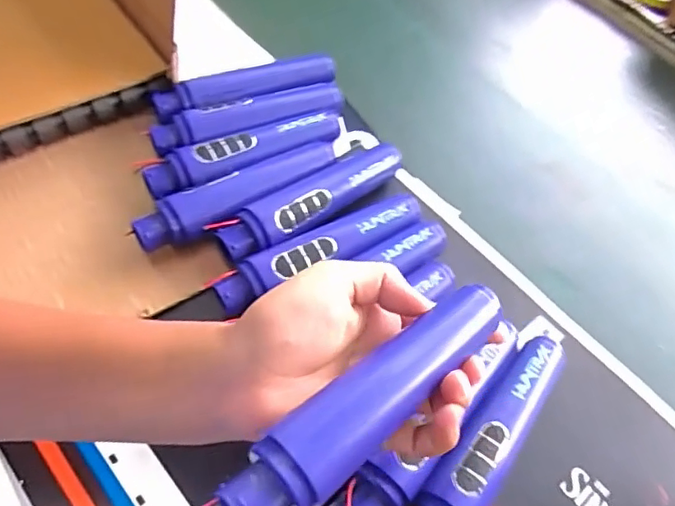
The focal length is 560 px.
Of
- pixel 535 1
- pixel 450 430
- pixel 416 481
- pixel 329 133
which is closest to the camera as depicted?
pixel 450 430

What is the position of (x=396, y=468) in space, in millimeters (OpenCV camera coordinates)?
(36, 131, 331)

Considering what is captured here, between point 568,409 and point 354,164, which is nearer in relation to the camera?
point 568,409

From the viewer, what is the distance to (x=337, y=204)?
0.462 meters

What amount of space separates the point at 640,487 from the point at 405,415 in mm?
214

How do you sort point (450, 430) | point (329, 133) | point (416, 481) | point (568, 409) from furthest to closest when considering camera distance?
point (329, 133), point (568, 409), point (416, 481), point (450, 430)

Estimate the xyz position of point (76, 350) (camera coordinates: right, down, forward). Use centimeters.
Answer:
(-13.0, 4.9, 28.6)

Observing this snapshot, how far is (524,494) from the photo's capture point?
0.359 metres

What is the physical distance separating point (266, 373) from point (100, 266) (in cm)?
22.5

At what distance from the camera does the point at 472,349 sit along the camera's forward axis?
29.5 centimetres

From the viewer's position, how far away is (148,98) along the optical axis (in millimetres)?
513

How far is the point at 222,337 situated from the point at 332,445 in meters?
0.074

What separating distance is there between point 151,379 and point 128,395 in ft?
0.047

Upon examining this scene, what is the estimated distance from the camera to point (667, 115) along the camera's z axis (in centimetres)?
60.3

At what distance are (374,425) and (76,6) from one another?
0.501 meters

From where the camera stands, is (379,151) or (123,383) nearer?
(123,383)

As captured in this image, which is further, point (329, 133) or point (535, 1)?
point (535, 1)

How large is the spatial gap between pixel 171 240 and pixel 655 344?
1.322ft

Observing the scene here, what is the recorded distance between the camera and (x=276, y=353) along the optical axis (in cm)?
26.6

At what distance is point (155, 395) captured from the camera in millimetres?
272

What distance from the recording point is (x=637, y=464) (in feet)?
1.223

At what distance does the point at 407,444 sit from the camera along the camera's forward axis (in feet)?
0.935

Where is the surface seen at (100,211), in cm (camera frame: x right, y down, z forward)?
(-18.9, -3.3, 46.2)
